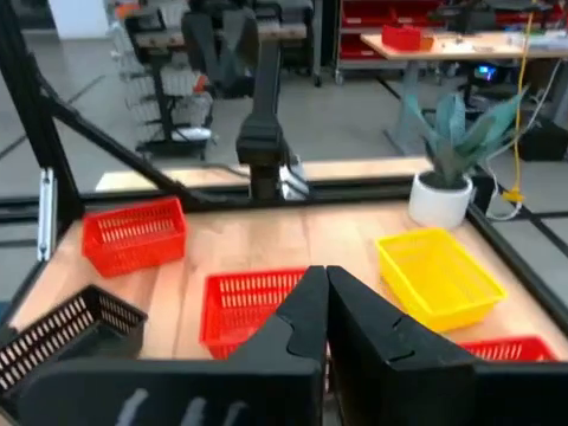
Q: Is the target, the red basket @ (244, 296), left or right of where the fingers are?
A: left
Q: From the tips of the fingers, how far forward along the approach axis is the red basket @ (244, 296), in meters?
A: ~0.345 m
